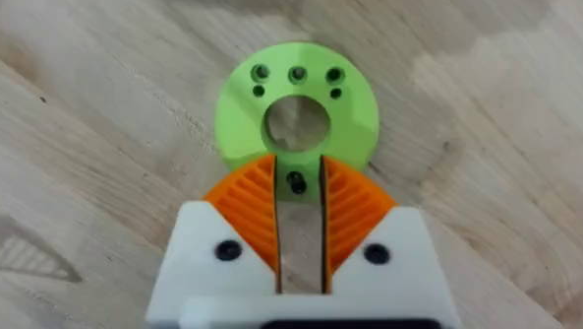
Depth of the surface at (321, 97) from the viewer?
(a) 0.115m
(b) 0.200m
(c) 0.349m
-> b
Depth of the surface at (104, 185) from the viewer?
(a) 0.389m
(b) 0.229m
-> b
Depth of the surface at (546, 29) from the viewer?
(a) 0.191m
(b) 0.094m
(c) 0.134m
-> a
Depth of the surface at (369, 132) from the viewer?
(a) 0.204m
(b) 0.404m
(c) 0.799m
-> a
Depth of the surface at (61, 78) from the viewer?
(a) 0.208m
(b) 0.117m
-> a
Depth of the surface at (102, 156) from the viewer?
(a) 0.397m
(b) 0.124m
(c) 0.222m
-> c
